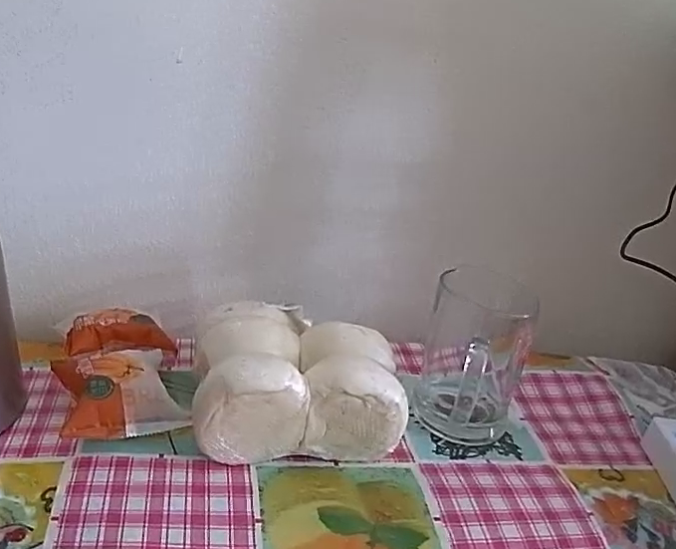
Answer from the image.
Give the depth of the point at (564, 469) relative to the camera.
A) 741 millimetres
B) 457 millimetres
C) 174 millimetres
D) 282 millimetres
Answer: B) 457 millimetres
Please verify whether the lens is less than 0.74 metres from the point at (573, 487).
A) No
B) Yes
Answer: B) Yes
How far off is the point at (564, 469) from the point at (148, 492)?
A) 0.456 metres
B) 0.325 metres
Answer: B) 0.325 metres
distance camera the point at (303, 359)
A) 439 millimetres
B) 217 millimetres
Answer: A) 439 millimetres
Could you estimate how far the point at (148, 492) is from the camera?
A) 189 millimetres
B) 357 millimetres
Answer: B) 357 millimetres
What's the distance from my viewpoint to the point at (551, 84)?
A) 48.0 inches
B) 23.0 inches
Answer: B) 23.0 inches
